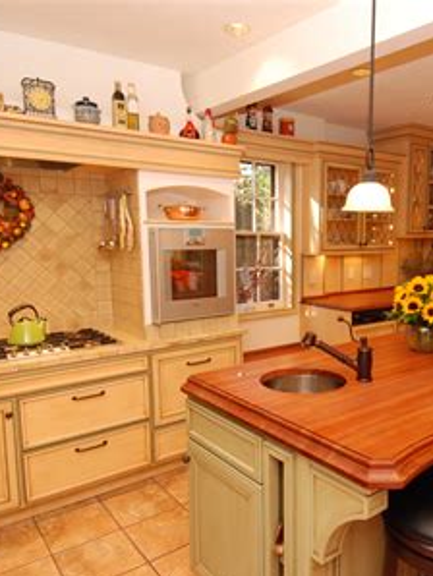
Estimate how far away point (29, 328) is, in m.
2.84
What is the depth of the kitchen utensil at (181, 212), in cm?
321.8
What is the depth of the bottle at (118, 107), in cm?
293.6
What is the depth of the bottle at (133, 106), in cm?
298.6
